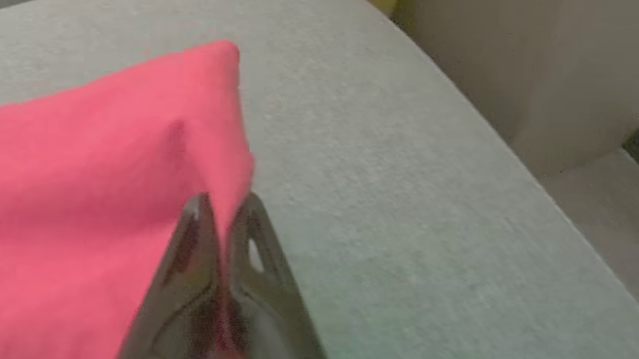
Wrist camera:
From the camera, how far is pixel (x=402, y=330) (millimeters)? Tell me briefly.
In this image, the depth of pixel (x=402, y=330) is roughly 192 millimeters.
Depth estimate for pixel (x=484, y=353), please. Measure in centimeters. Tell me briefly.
Pixel (x=484, y=353) appears at a camera distance of 19.5 centimeters.
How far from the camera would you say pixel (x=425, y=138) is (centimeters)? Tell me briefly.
The depth of pixel (x=425, y=138) is 25.4 centimeters.
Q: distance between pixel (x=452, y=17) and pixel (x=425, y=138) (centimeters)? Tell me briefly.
The real-world distance between pixel (x=452, y=17) and pixel (x=425, y=138) is approximately 32.3 centimeters.
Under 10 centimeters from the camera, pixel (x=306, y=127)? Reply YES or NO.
NO
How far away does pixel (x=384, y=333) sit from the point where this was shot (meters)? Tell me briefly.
The camera sees pixel (x=384, y=333) at a depth of 0.190 meters.
